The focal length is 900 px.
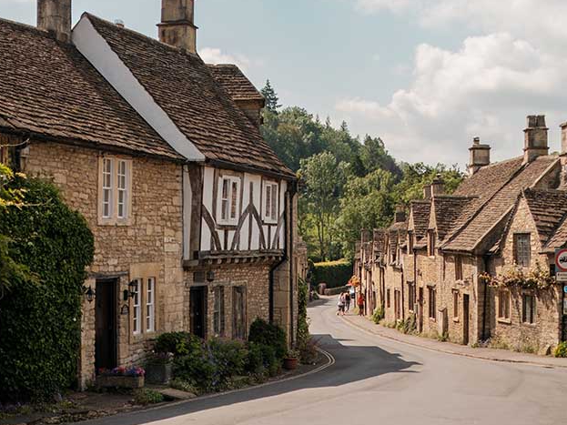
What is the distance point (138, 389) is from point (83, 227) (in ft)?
13.0

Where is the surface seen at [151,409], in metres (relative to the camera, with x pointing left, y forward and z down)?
(2.72, 18.40, 4.07)

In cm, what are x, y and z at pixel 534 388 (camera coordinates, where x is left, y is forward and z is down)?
(-640, 2260, 448)

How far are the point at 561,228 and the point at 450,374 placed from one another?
10937 mm

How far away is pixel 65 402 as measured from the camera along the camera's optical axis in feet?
59.2

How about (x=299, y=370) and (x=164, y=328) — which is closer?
(x=164, y=328)

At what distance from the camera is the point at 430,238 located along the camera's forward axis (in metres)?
48.1

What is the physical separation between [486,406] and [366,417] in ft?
11.2

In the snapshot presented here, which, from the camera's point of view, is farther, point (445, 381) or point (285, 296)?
point (285, 296)

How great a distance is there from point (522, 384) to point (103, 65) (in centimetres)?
1473

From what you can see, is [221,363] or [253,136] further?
[253,136]

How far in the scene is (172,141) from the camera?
2476 cm

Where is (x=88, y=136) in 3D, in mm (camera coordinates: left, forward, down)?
(4340, 20111, -1679)

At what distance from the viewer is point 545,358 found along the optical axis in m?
33.1

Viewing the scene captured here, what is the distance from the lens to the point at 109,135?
843 inches

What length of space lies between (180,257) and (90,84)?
5.27m

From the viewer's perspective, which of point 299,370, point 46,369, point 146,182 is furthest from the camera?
point 299,370

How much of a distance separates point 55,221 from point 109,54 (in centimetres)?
906

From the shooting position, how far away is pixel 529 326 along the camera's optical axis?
35.8 metres

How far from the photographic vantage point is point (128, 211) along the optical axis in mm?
21957

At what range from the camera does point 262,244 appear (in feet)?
93.1

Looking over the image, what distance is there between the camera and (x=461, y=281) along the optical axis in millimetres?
42336

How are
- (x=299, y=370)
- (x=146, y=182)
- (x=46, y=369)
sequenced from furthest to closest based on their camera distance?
1. (x=299, y=370)
2. (x=146, y=182)
3. (x=46, y=369)
